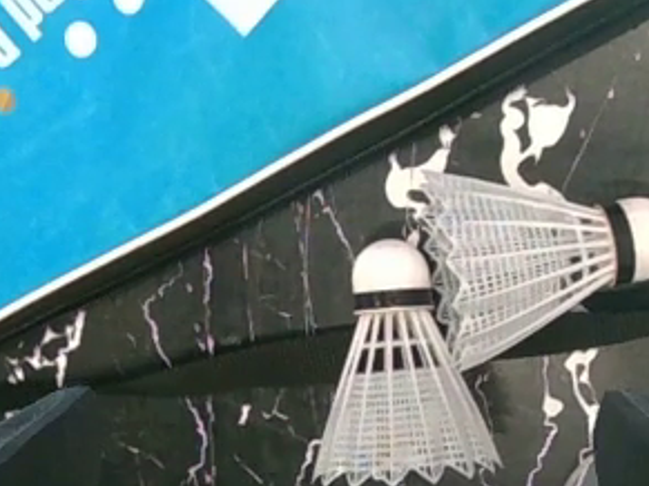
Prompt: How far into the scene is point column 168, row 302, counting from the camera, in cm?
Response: 36.3

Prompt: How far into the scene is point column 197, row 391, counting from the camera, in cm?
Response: 36.7

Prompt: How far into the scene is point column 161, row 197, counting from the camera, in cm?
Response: 34.1

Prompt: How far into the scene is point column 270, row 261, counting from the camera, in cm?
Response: 35.0

